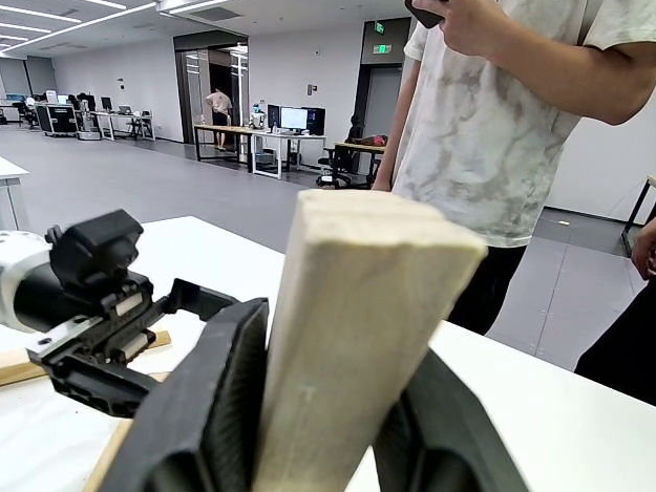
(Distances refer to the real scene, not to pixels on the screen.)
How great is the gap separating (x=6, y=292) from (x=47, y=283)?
2.7cm

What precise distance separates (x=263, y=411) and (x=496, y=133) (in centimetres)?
68.4

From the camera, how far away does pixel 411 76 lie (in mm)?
762

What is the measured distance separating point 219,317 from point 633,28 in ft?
2.127

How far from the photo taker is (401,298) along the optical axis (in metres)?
0.052

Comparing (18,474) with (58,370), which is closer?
(58,370)

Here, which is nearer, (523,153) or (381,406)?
(381,406)

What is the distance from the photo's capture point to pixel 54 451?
0.782 ft

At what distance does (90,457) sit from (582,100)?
0.733m

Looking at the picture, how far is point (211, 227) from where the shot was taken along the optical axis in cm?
69.6

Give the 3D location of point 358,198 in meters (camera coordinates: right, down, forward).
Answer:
(0.006, -0.010, 0.066)

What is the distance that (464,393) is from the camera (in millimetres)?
61

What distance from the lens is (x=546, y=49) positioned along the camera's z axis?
0.471 meters

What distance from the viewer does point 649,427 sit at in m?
0.300

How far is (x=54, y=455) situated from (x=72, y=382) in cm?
15.8

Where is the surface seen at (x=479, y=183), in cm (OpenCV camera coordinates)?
(30.4, -12.5, 65.7)

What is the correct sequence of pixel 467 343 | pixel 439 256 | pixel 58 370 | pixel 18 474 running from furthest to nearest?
1. pixel 467 343
2. pixel 18 474
3. pixel 58 370
4. pixel 439 256

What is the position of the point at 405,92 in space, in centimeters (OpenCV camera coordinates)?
(18.3, -35.9, 78.1)

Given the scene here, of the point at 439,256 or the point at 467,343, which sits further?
the point at 467,343

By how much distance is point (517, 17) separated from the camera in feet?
1.737

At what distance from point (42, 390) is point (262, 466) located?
1.153 feet

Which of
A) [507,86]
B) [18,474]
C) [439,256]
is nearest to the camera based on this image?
[439,256]

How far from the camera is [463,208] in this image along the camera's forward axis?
0.686 m
